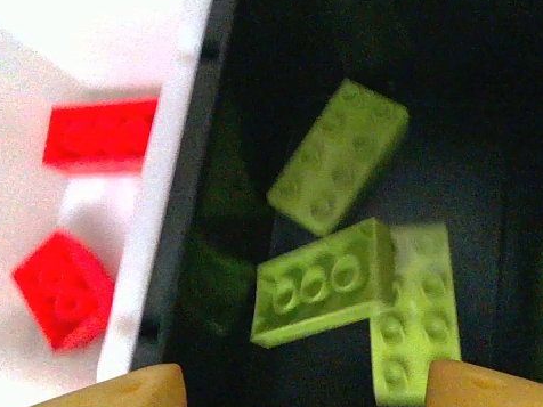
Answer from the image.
Report the depth value at the white plastic tray at column 1, row 67.
A. 334 mm
B. 207 mm
-> B
Report the depth value at the black shallow plastic tray at column 503, row 90.
A. 301 mm
B. 176 mm
-> B
Report the depth value at pixel column 431, row 269.
A. 301 mm
B. 560 mm
C. 87 mm
D. 162 mm
-> D
Report the depth value at pixel column 265, row 366.
A. 123 mm
B. 80 mm
C. 189 mm
D. 52 mm
-> C
Report the depth value at pixel column 155, row 22.
A. 177 mm
B. 379 mm
-> A
Report the depth value at pixel column 483, row 82.
A. 279 mm
B. 446 mm
C. 175 mm
D. 109 mm
-> C
